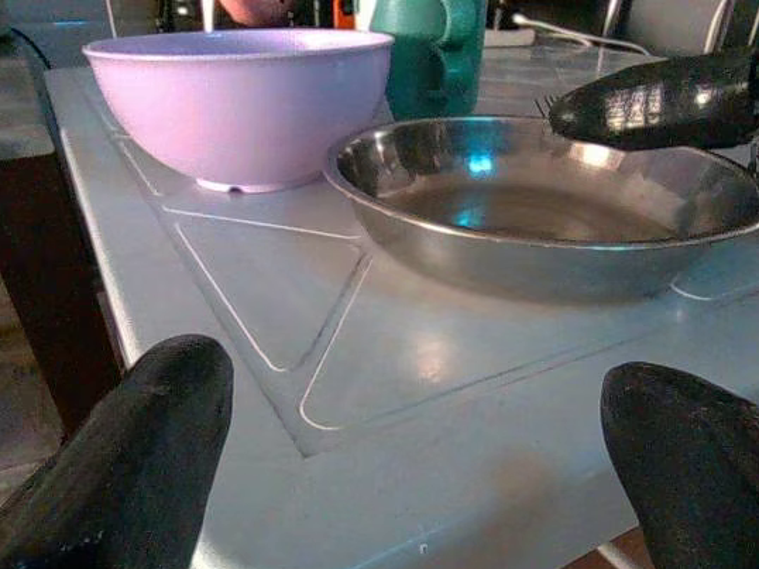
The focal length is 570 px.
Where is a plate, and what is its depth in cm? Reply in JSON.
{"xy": [542, 196], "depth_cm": 25.1}
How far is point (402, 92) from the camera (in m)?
0.33
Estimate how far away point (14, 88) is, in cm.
51.3
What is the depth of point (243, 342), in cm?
16.4
